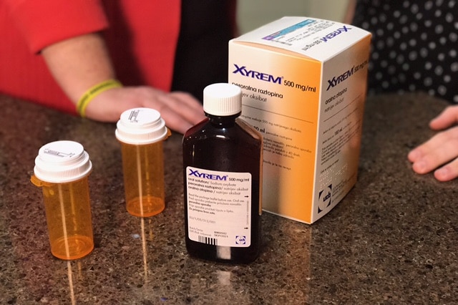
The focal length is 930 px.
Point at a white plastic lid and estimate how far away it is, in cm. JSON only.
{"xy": [61, 162], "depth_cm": 69.4}
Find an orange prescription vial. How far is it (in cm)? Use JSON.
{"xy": [65, 197], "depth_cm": 72.9}
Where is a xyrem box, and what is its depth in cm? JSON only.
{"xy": [304, 109], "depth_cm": 72.5}
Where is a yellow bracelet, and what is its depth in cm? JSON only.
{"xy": [95, 94], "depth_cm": 93.8}
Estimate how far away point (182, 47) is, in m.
1.06
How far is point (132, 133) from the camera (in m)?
0.74
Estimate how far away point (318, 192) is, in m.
0.76
